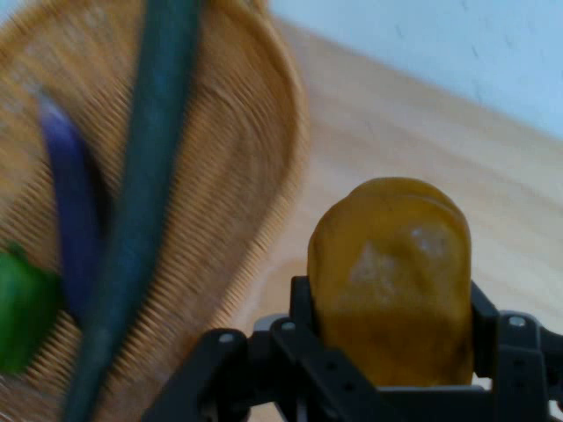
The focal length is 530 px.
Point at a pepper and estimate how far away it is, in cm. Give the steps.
Location: (390, 263)
Edge pixels: (311, 284), (470, 280)
Size in the image = sqrt((470 - 311)^2 + (284 - 280)^2) = 159 px
Real size: about 4.5 cm
Depth = focal length * real size / size in the image = 530 * 4.5 / 159 = 15.0 cm
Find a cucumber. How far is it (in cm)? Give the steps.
Location: (169, 43)
Edge pixels: (115, 207), (163, 217)
Size in the image = sqrt((163 - 115)^2 + (217 - 207)^2) = 49 px
Real size: about 3.1 cm
Depth = focal length * real size / size in the image = 530 * 3.1 / 49 = 33.5 cm
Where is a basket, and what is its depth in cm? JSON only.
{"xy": [69, 47], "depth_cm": 42.7}
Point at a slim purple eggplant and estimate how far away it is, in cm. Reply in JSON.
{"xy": [81, 193], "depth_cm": 39.4}
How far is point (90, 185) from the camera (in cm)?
40.1
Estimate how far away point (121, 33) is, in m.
0.430
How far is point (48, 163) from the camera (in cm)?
40.4
